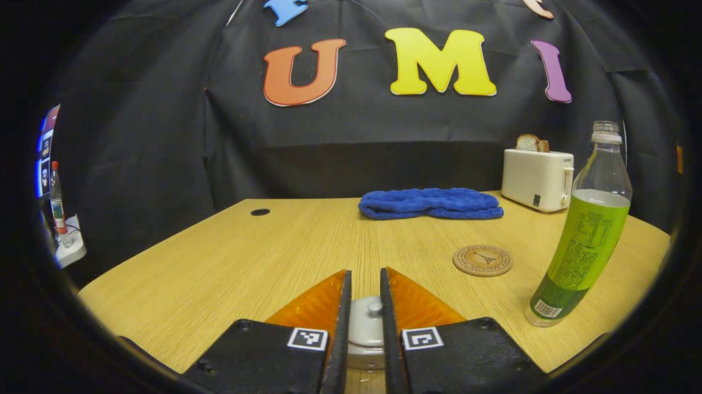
1. Estimate depth: the teapot lid at pixel (367, 326).
(1) 3.6 in (2) 2.4 in (3) 5.4 in
1
2. Estimate depth: the spot at pixel (438, 169).
(1) 23.0 in (2) 13.2 in
1
3. Estimate depth: the spot at pixel (451, 68).
(1) 85.1 in (2) 41.0 in (3) 19.7 in (4) 176.7 in
3
4. Estimate depth: the spot at pixel (258, 248).
(1) 13.4 in (2) 6.2 in (3) 2.9 in
1
5. Estimate depth: the spot at pixel (235, 224).
(1) 165.7 in (2) 79.1 in (3) 18.1 in (4) 37.8 in
3
6. Estimate depth: the spot at pixel (506, 101).
(1) 10.9 in (2) 18.8 in
2
7. Which is nearest the camera out of the spot at pixel (262, 316) and the spot at pixel (377, 138)?
(1) the spot at pixel (377, 138) (2) the spot at pixel (262, 316)
2
8. Q: distance between the spot at pixel (451, 68) and the teapot lid at pixel (367, 326)?
(1) 14.1 in (2) 116.9 in (3) 28.6 in (4) 57.8 in
3
